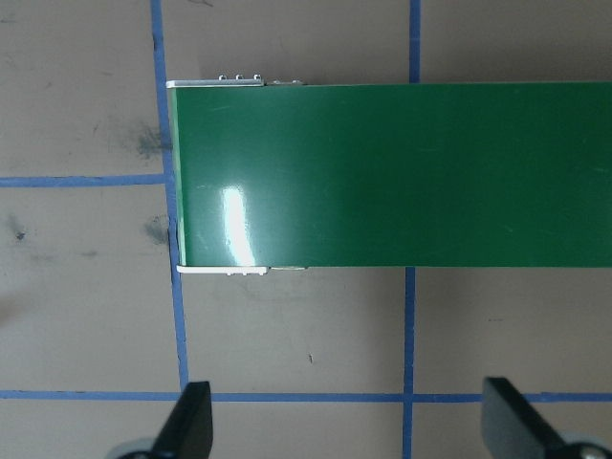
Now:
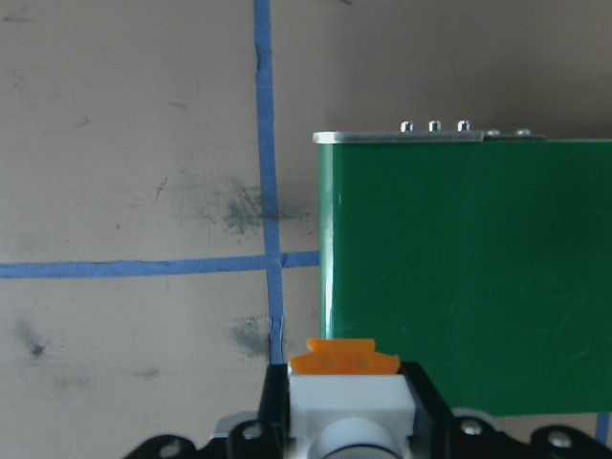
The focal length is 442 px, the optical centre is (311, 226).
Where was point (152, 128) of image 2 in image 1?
[90, 88]
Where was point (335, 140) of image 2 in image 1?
[174, 85]
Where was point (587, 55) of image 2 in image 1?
[374, 36]
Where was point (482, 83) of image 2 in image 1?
[302, 56]
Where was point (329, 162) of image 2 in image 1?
[175, 102]
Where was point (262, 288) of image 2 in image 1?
[162, 196]
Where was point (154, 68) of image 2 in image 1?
[90, 50]
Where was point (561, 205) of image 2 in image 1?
[319, 127]
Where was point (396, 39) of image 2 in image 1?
[243, 28]
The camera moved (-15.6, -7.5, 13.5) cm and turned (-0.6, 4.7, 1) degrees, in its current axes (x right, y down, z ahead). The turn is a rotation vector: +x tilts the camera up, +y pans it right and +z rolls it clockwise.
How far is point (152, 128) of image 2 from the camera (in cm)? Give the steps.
Same point in image 1: (90, 88)
Lens distortion: small
Corrected for the turn = (90, 88) rotated by (0.6, -4.7, -1) degrees = (39, 81)
Shift in x = 39 - 152 = -113 px
Pixels from centre = 39 - 311 = -272 px
Depth = (focal length * move right - pixels from centre * move ahead) / shift = (442 * (-15.6) - (-272) * 13.5) / (-113) = (-6895.2 - (-3672)) / (-113) = -3223.2 / (-113) = 28.5 cm
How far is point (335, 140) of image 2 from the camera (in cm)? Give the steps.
Same point in image 1: (174, 85)
Lens distortion: small
Corrected for the turn = (174, 85) rotated by (0.6, -4.7, -1) degrees = (130, 78)
Shift in x = 130 - 335 = -205 px
Pixels from centre = 130 - 311 = -181 px
Depth = (focal length * move right - pixels from centre * move ahead) / shift = (442 * (-15.6) - (-181) * 13.5) / (-205) = (-6895.2 - (-2443.5)) / (-205) = -4451.7 / (-205) = 21.7 cm
